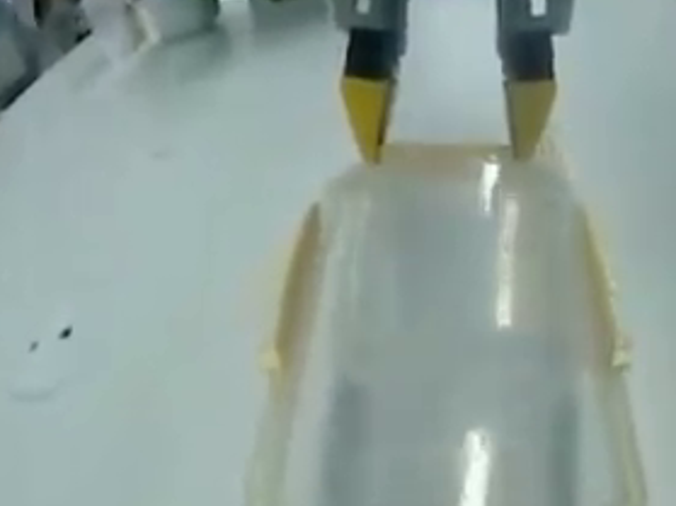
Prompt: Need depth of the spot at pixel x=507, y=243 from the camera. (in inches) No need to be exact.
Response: 9 in

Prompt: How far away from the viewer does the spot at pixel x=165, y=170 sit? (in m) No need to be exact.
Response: 0.45 m

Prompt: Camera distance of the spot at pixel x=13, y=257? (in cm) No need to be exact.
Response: 44 cm

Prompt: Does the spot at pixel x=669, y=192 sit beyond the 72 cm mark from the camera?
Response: No

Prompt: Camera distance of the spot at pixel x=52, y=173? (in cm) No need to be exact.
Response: 54 cm

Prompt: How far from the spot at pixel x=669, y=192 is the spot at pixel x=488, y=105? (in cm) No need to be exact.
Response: 17 cm

